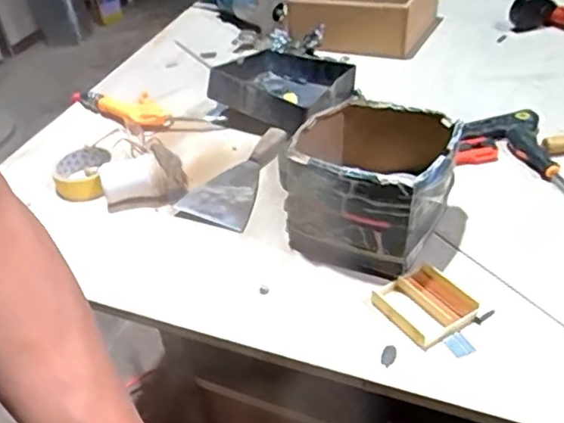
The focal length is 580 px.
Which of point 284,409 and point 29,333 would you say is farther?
point 284,409

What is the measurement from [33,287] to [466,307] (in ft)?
1.290

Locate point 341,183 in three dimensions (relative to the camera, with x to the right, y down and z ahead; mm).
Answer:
(55, -26, 562)

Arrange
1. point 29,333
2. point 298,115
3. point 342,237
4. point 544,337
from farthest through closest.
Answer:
1. point 298,115
2. point 342,237
3. point 544,337
4. point 29,333

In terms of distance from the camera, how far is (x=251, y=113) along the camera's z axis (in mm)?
825

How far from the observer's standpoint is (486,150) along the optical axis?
775 mm

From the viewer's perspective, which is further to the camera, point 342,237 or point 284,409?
point 284,409

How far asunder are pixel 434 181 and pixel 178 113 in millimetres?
489

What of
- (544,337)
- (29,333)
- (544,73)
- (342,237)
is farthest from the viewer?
(544,73)

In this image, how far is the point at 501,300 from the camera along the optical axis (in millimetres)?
577

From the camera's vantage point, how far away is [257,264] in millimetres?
664

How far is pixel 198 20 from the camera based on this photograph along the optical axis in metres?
1.262

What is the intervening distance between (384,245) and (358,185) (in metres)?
0.069

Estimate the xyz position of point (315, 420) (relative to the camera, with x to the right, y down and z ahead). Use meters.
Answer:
(0.049, 0.315, 0.868)

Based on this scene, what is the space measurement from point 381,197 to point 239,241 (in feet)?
0.636

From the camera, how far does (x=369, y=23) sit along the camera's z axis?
3.323 feet

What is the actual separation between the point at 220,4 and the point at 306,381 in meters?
0.801

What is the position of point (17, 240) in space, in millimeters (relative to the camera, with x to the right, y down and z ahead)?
(-160, 17, 332)

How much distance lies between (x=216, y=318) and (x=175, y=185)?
175 millimetres

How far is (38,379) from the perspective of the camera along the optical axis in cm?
31.6

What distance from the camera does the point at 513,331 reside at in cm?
55.4

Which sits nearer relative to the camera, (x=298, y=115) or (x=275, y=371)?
(x=298, y=115)

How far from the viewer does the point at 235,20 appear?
3.889 ft
